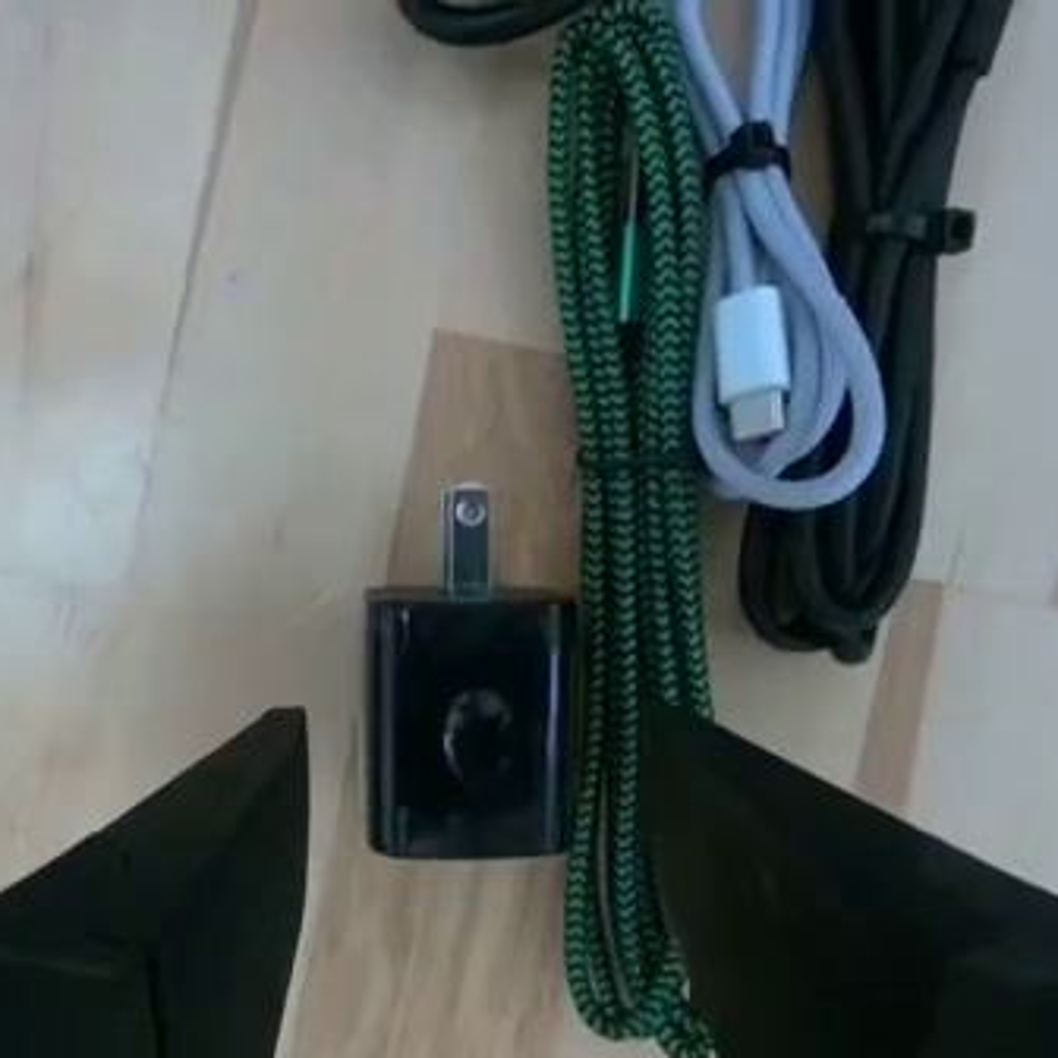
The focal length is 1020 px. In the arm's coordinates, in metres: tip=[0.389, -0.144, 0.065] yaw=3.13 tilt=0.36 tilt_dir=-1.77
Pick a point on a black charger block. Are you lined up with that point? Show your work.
Black charger block: pixel (470, 722)
Where the gripper would land: (446, 711)
Gap right in the picture ≈ 0.004 m
Gap up in the picture ≈ -0.002 m
Picture right, in the arm's axes = (cos(yaw), sin(yaw)) = (cos(3.13), sin(3.13)) = (-1.000, 0.012)
Picture up, in the arm's axes = (-sin(yaw), cos(yaw)) = (-0.012, -1.000)
Move = gap right × picture right + gap up × picture up = 0.004 × (-1.000, 0.012) + (-0.002) × (-0.012, -1.000) = (-0.004, 0.002) m
Target = tip + move = (0.389, -0.144) + (-0.004, 0.002) = (0.385, -0.142) m
Distance to move = √((-0.004)² + 0.002²) = 0.004 m
Lined up (within 0.02 m)? 0.004 < 0.02, so yes
